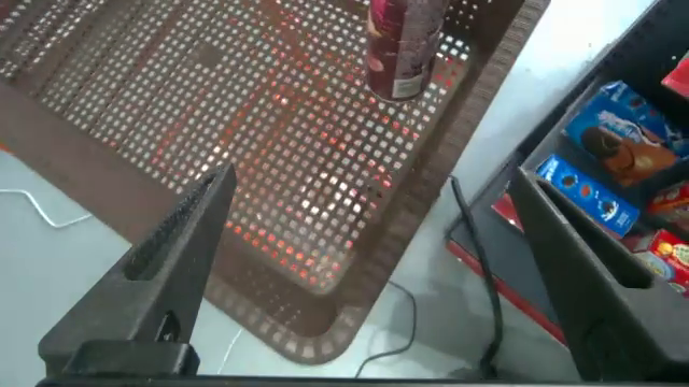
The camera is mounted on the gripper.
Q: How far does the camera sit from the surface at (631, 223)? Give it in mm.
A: 456 mm
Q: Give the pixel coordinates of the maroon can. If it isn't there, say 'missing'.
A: (404, 43)
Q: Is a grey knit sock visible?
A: nope
